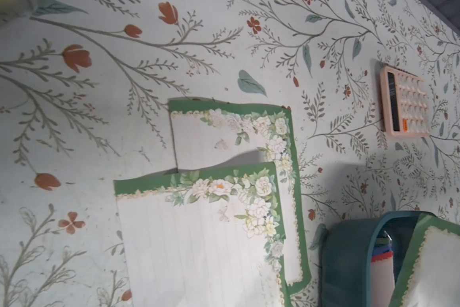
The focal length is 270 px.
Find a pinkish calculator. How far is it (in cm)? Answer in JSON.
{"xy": [402, 103], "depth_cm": 36.7}
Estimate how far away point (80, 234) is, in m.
0.163
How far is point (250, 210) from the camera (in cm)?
23.3
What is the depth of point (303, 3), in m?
0.286
